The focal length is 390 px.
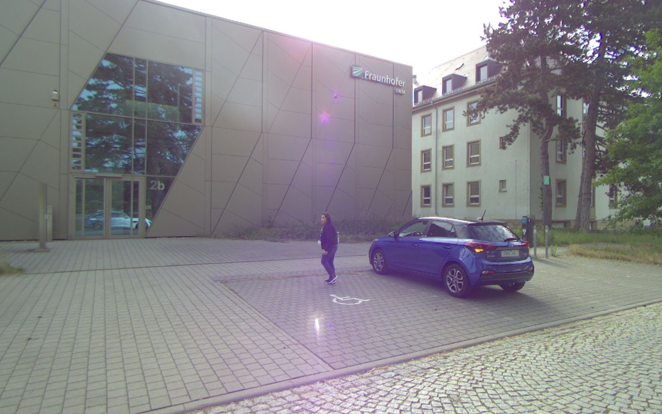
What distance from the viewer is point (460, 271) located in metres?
7.39

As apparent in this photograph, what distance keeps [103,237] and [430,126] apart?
31.6 metres

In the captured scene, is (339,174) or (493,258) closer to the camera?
(493,258)

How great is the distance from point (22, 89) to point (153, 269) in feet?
35.6

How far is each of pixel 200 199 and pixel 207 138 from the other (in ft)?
8.92

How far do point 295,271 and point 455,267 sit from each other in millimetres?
3690

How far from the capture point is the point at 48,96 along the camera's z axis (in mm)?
14944

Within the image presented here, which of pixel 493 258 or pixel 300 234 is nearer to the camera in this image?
pixel 493 258

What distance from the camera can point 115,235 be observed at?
16089mm

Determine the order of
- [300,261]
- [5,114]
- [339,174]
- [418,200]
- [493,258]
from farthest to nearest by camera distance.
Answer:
[418,200]
[339,174]
[5,114]
[300,261]
[493,258]

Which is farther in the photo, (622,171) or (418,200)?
(418,200)

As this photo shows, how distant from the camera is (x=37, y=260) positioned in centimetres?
991

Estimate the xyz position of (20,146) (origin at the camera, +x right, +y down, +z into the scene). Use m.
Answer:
(-11.56, -2.16, 14.51)

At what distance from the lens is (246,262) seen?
1057 cm

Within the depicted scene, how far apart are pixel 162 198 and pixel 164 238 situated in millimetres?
2348

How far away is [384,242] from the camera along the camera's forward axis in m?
9.53

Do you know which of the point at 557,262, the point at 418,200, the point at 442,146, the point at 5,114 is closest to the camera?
the point at 557,262

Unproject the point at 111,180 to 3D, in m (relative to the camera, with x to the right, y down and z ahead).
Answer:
(-9.06, -1.04, 16.07)

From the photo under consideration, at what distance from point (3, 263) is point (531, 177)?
104ft

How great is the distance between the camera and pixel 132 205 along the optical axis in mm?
16457

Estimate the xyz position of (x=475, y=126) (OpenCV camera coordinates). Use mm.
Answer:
(12662, -6715, 34259)

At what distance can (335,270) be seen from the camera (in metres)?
8.43

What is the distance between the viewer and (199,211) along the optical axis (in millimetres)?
17761
